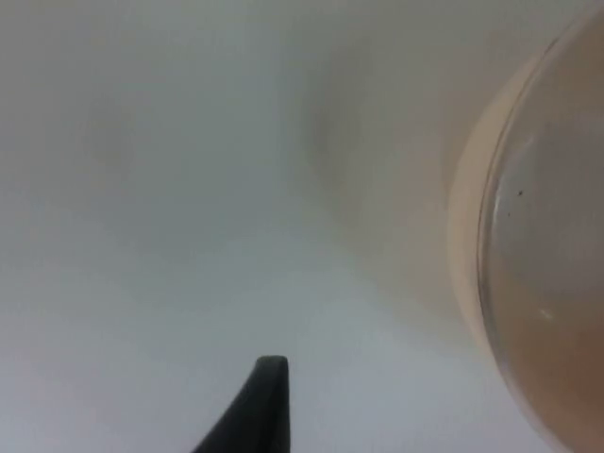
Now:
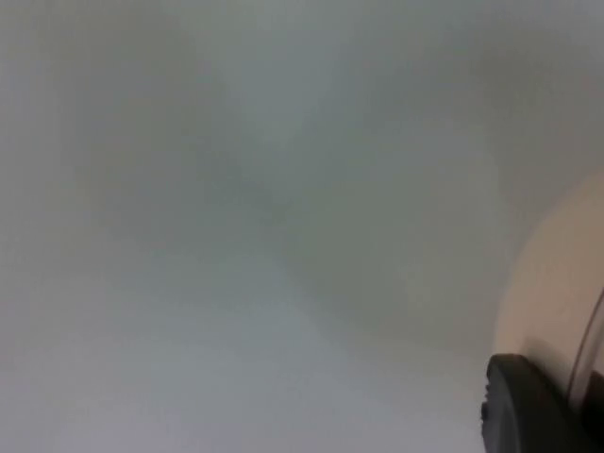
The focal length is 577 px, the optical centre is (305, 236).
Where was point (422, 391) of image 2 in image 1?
out of view
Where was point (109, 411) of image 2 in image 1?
out of view
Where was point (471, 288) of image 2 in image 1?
out of view
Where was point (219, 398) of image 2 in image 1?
out of view
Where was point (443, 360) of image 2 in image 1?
out of view
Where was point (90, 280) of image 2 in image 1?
out of view
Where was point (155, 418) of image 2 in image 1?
out of view
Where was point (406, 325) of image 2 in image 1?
out of view
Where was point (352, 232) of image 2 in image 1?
out of view
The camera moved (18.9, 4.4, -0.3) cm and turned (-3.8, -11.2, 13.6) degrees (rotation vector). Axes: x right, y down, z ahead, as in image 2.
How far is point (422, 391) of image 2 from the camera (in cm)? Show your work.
Same point in image 1: out of view, so can't triangulate
Estimated depth ≈ 23.4 cm
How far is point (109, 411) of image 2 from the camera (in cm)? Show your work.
Same point in image 1: out of view, so can't triangulate
Estimated depth ≈ 23.0 cm
